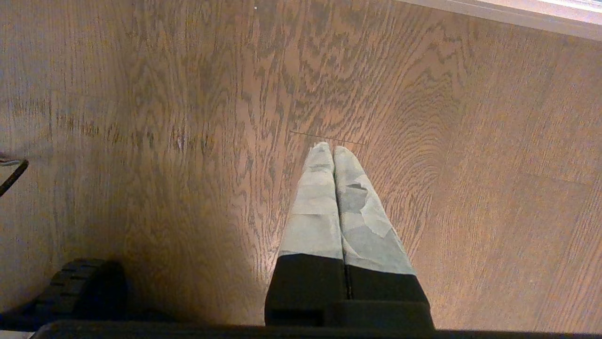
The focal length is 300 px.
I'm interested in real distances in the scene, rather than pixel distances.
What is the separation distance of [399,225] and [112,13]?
0.57m

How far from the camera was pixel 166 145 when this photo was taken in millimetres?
495

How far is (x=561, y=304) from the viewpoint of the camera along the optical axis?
58.6cm

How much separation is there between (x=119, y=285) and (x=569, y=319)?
2.832 ft

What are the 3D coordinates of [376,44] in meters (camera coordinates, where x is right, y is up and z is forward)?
(0.110, 0.191, 0.451)

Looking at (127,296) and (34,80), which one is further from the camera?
(127,296)

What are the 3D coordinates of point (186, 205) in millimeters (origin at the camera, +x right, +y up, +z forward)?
(-200, -58, 521)

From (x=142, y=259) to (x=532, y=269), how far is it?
0.72 metres

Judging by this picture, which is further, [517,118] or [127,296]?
[127,296]

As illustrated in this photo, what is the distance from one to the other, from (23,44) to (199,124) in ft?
0.94

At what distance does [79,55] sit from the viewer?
46.1 centimetres

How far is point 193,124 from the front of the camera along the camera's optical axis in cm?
48.6

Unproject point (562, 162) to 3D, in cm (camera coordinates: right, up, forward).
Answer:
(43.8, 1.6, 50.5)

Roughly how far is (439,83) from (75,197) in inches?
24.92

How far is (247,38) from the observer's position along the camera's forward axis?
45.3cm

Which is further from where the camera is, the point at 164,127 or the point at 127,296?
the point at 127,296

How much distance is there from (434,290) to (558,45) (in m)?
0.46

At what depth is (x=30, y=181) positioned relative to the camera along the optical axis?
512 millimetres

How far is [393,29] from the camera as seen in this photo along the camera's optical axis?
0.45 metres

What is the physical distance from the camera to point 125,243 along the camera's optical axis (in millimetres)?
540

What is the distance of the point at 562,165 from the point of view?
1.663 ft
